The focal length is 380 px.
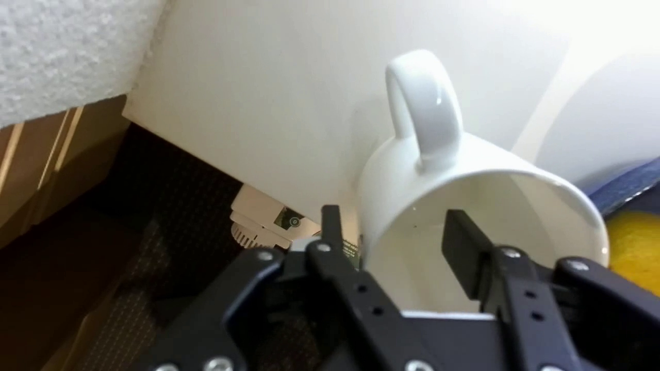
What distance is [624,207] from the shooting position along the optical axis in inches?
7.69

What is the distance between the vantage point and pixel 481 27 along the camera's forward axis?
0.200 m

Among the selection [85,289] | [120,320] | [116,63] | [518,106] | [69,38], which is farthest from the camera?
[120,320]

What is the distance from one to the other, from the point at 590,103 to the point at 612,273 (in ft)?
0.442

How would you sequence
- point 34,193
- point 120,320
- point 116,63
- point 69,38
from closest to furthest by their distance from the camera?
point 69,38 → point 116,63 → point 34,193 → point 120,320

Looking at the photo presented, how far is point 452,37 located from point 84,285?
2.921ft

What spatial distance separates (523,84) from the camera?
20.9 centimetres

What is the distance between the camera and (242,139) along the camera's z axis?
22.2 centimetres

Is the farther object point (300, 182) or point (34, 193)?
point (34, 193)

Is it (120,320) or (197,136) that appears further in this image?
(120,320)

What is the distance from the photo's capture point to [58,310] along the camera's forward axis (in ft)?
2.386

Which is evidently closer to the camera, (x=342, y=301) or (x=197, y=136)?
(x=342, y=301)

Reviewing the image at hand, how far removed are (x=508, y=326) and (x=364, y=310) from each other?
33 mm

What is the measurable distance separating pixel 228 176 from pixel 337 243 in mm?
1009

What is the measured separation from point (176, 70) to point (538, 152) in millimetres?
213

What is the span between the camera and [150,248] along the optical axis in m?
1.161

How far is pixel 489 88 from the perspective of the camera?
0.690 ft

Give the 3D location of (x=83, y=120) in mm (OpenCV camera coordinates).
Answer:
(-469, -128, 720)

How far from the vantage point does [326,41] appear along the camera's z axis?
204 mm

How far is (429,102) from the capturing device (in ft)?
0.440

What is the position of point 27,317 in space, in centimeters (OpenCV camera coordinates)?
(-54.6, 23.5, 68.3)

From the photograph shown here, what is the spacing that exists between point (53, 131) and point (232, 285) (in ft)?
2.290

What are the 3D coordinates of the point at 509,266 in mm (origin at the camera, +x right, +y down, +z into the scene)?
(54, 24, 115)
